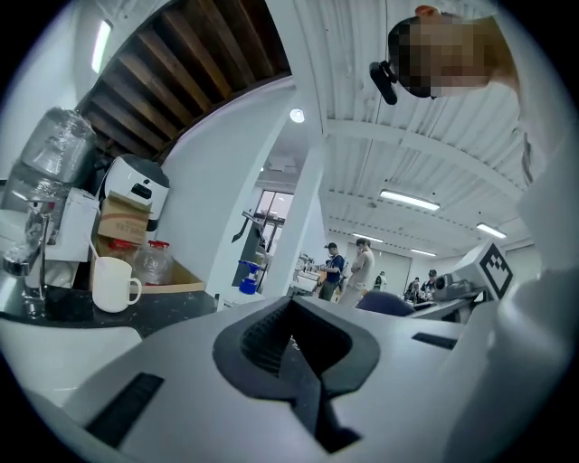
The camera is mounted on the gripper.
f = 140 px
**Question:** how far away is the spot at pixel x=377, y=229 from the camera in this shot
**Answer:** 12.6 feet

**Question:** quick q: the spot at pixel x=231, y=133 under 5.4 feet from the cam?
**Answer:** yes

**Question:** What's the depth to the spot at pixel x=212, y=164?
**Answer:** 3.3 feet

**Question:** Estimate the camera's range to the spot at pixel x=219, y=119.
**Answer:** 4.1 feet

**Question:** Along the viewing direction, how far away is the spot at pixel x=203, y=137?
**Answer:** 4.0 feet

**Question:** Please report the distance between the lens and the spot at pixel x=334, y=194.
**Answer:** 10.9 feet

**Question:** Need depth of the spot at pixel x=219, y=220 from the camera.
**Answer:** 2.6 feet

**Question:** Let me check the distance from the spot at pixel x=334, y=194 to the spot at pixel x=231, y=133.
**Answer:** 9.2 feet

